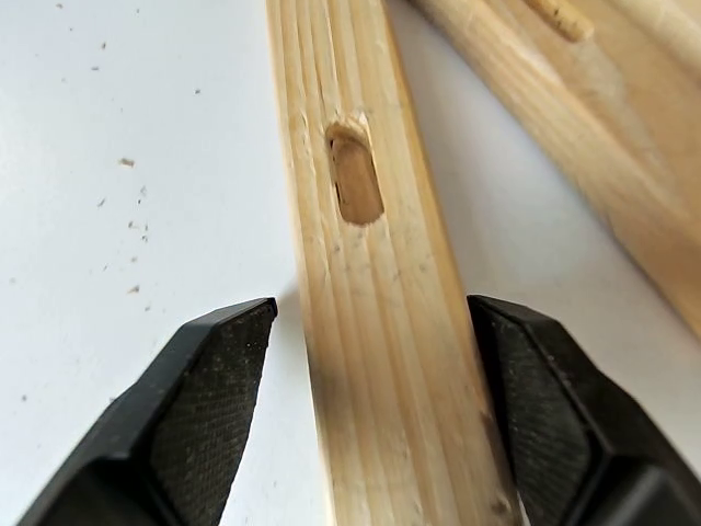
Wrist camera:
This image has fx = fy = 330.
[request] From where this photo was taken, how far away is the spot at pixel x=385, y=398? (in metres)
[reply] around 0.077m
[request] The spot at pixel x=648, y=232 is less than 0.04m from camera, true?
[reply] no
[request] distance the spot at pixel x=154, y=250 and the spot at pixel x=303, y=306
(in metres)
[reply] around 0.051m
[request] Compute the depth of the spot at pixel x=567, y=33 in camera coordinates. (in metres)
[reply] around 0.099m
